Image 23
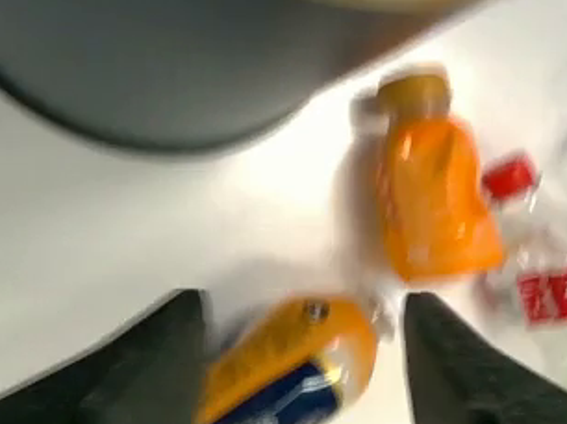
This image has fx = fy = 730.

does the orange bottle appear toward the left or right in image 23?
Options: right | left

right

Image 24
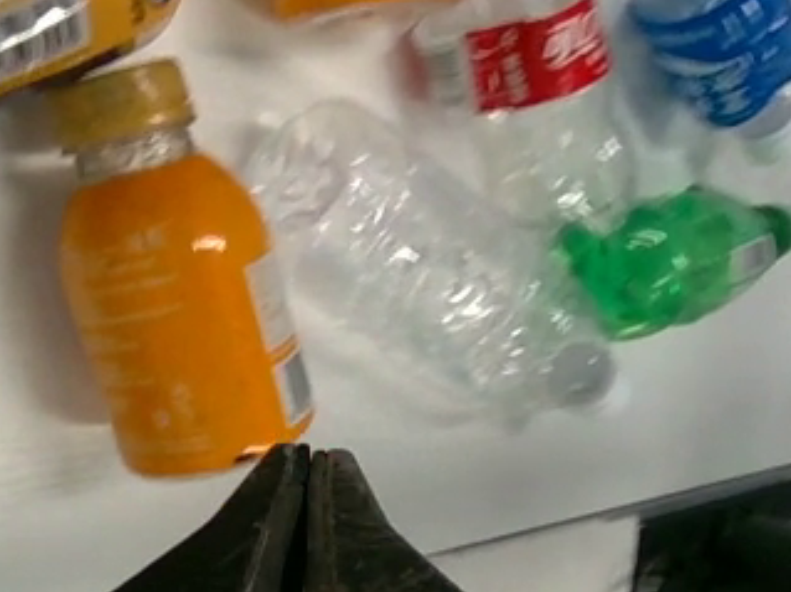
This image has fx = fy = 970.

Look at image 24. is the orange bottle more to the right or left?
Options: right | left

left

